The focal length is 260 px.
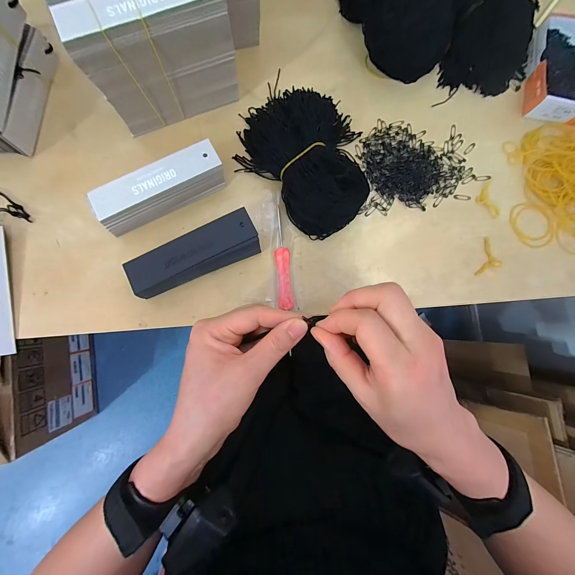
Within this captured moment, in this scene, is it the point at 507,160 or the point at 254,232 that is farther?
the point at 507,160

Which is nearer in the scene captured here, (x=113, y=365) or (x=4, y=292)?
(x=4, y=292)

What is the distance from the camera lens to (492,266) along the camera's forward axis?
0.285m

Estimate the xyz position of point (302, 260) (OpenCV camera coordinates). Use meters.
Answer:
(0.017, -0.029, 0.282)

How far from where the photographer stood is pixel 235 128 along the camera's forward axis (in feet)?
0.985

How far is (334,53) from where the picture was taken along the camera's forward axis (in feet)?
1.050

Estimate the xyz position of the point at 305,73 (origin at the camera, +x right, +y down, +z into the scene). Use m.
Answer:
(0.022, -0.258, 0.316)

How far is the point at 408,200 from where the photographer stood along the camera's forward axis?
29.4 cm

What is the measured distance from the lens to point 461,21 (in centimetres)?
30.4

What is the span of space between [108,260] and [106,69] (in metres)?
0.167

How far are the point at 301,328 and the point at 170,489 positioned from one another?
0.154 meters

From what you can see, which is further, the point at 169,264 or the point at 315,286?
the point at 315,286

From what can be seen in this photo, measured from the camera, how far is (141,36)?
20.4cm

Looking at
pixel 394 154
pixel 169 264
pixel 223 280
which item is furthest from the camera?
pixel 394 154

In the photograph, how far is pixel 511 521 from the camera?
0.195m

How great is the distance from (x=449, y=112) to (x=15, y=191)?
49.8 cm

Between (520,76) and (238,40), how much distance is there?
1.137ft

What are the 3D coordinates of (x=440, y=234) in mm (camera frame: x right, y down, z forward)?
(170, -59, 292)

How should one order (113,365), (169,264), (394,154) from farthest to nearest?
(113,365), (394,154), (169,264)

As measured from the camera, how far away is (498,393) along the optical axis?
0.627m

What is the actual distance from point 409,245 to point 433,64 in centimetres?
23.0

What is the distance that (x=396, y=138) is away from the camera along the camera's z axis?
12.06 inches

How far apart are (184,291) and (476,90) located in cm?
41.8
